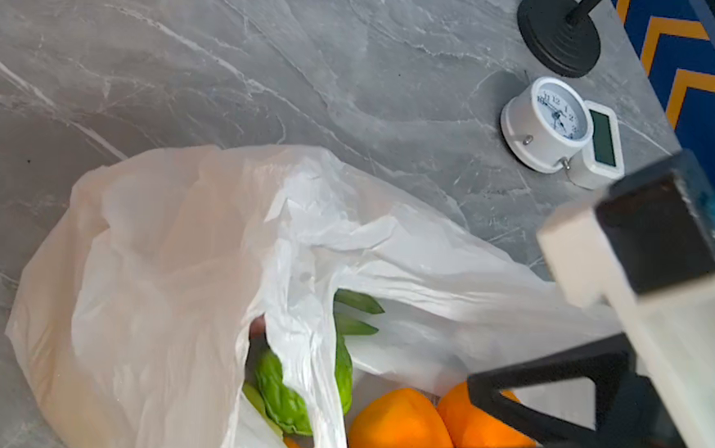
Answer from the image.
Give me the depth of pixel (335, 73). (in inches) 21.4 in.
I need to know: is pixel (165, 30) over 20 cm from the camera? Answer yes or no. Yes.
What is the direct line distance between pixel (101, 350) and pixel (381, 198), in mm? 152 mm.
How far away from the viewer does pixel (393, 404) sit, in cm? 38.6 cm.
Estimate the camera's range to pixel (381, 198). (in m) 0.292 m.
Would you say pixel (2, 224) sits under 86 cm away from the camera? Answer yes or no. Yes.
